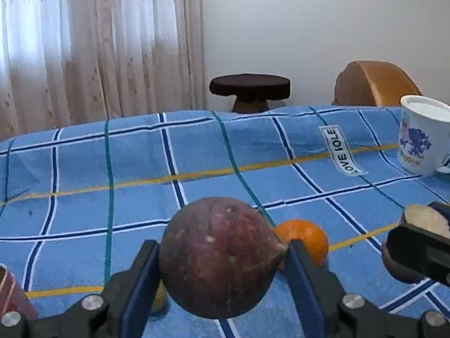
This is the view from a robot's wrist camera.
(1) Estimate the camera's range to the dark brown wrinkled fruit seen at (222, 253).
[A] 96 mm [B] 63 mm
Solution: [A] 96 mm
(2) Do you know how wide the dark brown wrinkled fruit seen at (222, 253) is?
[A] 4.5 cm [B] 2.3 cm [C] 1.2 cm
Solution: [A] 4.5 cm
